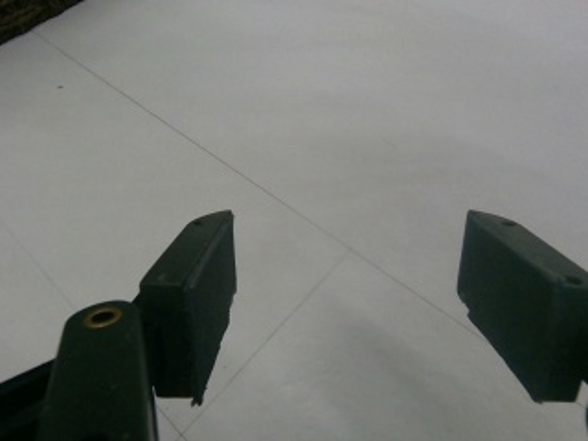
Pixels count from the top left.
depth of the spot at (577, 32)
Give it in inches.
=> 9.1 in
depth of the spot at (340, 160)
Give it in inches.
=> 7.7 in
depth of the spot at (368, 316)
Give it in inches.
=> 5.9 in
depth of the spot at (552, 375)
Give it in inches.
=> 2.6 in
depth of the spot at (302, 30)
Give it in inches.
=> 10.2 in
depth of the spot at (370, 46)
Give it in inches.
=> 9.6 in
